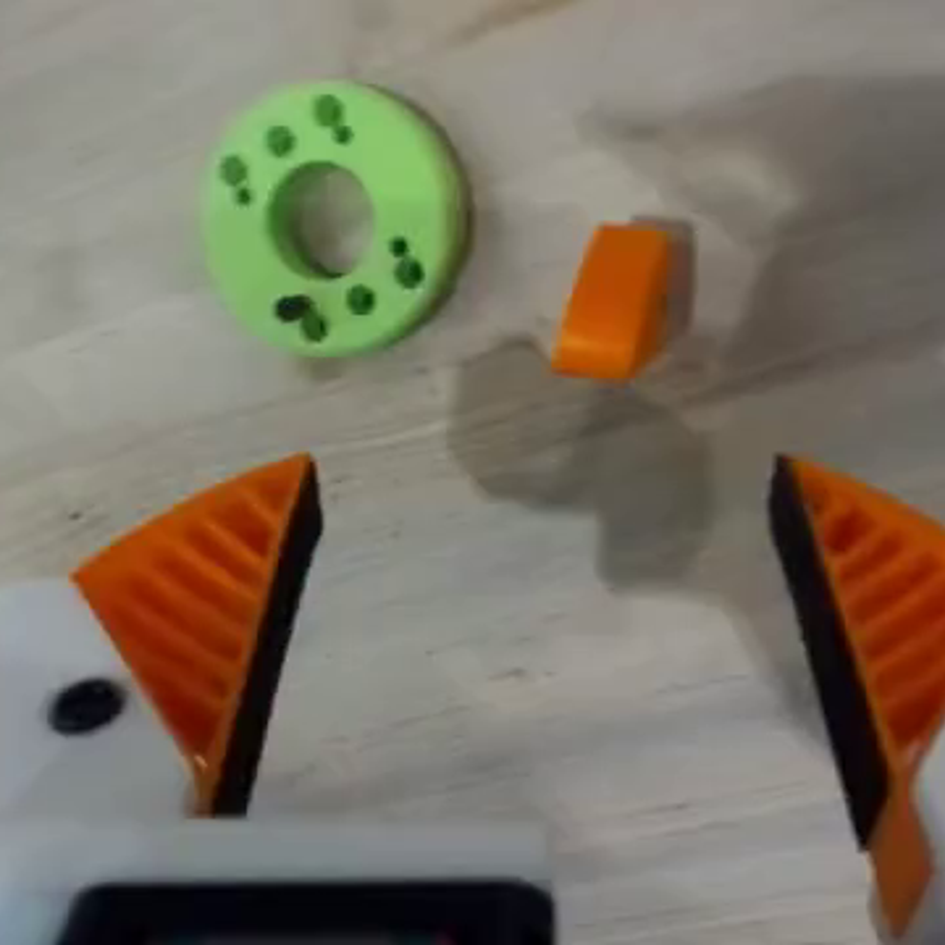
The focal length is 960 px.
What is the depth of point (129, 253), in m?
0.351
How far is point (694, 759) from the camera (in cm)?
33.9
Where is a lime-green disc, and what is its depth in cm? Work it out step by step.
Pixel: (324, 127)
Opposite edges: (334, 82), (334, 355)
Size in pixels = 355 - 82 = 273 px
Real size ≈ 8.7 cm
Distance = focal length × real size / size in pixels = 960 × 8.7 / 273 = 30.6 cm
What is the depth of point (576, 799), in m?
0.350
